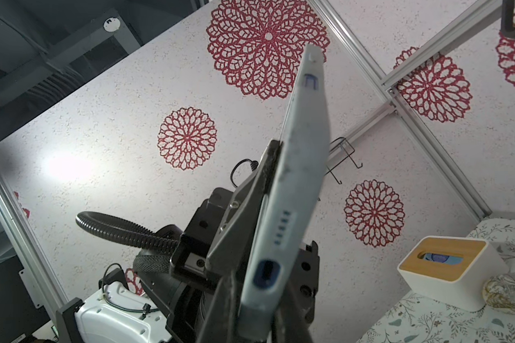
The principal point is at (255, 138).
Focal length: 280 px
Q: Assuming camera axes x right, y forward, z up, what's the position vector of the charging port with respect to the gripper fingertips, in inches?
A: (0.1, -0.9, 0.6)
